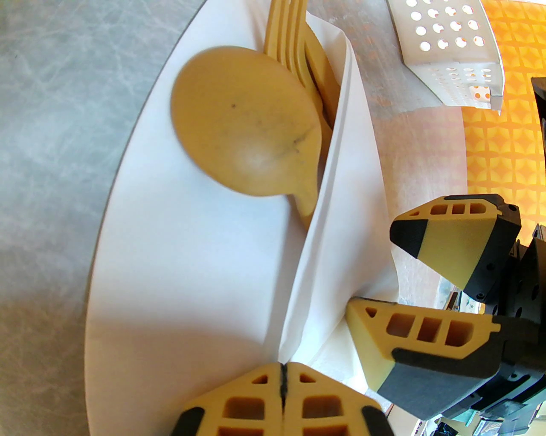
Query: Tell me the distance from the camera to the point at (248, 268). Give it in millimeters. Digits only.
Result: 82
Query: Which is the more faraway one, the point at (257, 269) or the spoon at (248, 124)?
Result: point at (257, 269)
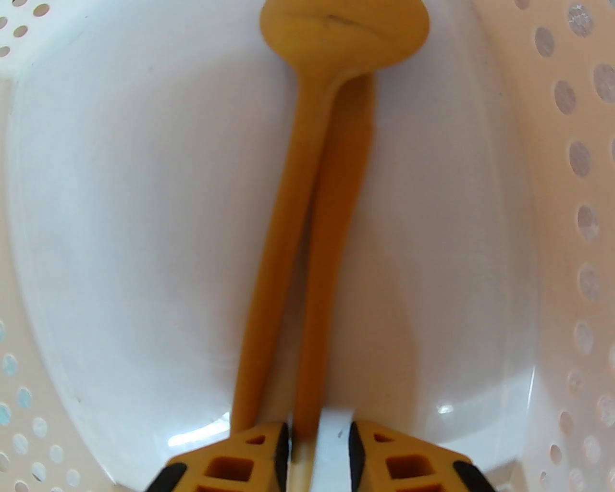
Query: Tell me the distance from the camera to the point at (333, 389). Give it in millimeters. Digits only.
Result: 86
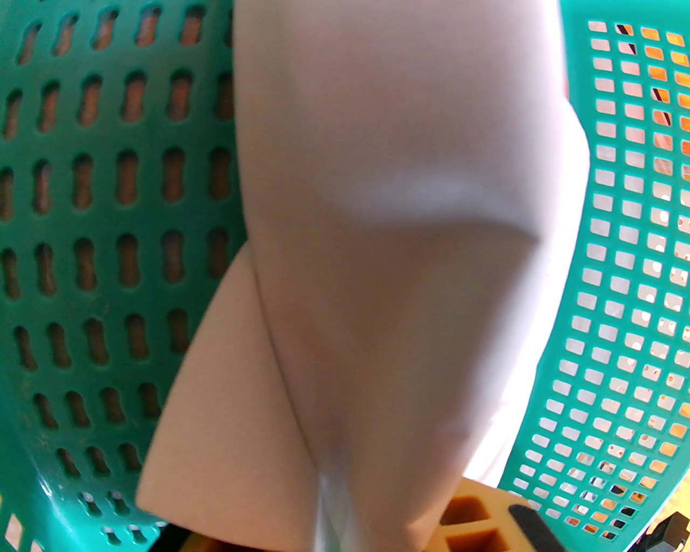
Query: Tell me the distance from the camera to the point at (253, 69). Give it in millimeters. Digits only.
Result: 53
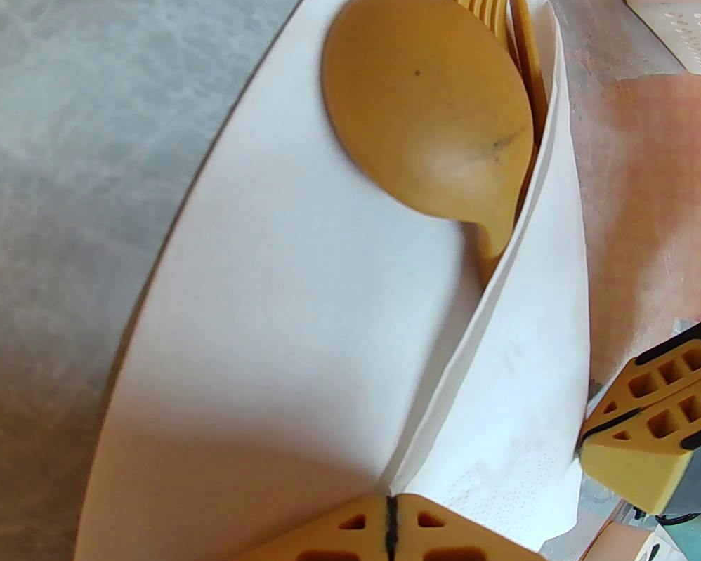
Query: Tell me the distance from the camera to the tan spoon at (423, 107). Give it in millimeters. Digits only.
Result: 69
